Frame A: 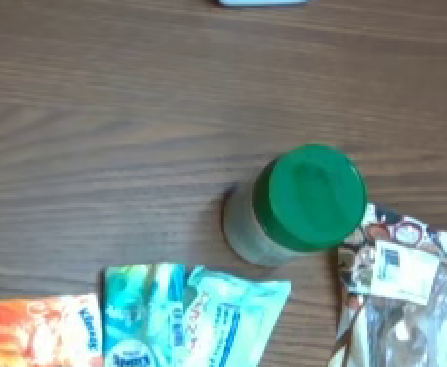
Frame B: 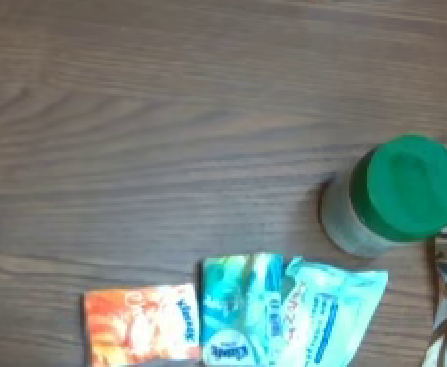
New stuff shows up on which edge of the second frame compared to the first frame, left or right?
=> Left.
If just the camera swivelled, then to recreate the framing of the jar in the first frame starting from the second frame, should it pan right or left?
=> Right.
